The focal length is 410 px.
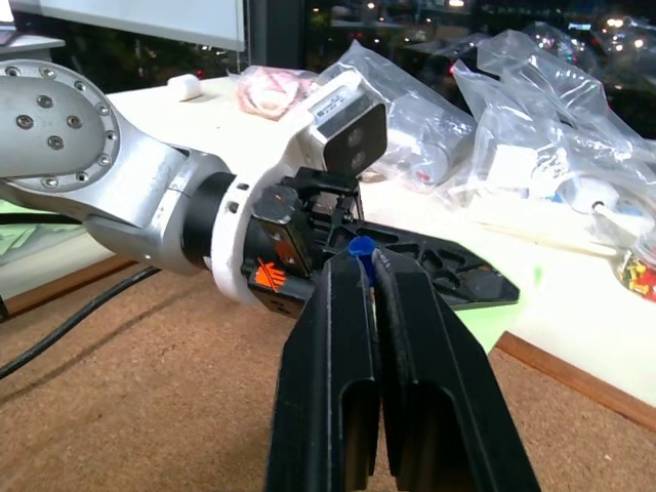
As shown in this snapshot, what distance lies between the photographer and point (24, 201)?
176 millimetres

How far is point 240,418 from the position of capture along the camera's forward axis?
21.3 centimetres

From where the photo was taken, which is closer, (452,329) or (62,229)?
(452,329)

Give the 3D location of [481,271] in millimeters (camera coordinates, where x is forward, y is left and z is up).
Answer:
(162, -64, -11)

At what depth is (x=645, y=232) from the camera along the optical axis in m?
0.369

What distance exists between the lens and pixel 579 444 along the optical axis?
0.687ft

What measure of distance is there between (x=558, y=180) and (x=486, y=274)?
0.306 m

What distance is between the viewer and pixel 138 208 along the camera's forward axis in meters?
0.181

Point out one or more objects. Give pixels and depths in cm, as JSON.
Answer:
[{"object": "plastic bags", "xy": [533, 114], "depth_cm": 40.4}]

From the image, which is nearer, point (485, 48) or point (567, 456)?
point (567, 456)

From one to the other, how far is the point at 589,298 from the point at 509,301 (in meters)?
0.222

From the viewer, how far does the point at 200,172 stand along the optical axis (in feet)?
0.629

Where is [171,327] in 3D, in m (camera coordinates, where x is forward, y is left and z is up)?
(0.266, 0.099, -0.055)

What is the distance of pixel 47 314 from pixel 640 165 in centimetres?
50.9

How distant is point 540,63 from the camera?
0.422m

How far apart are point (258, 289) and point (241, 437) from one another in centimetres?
8.9

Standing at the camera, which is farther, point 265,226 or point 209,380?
point 209,380

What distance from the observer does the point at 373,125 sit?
0.663 feet
